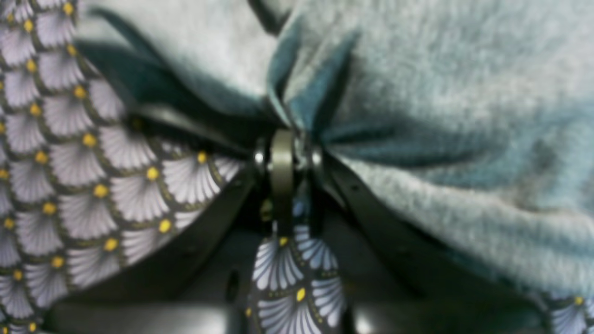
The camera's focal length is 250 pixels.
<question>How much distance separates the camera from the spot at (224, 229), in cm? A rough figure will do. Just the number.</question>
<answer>7</answer>
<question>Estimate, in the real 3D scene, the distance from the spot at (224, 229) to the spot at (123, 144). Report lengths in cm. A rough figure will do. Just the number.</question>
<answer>11</answer>
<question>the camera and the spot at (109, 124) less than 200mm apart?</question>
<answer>yep</answer>
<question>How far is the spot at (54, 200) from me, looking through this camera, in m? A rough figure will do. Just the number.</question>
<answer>0.13</answer>
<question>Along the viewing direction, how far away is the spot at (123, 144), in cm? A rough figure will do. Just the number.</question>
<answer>14</answer>
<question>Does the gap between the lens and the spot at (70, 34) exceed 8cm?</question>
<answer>yep</answer>
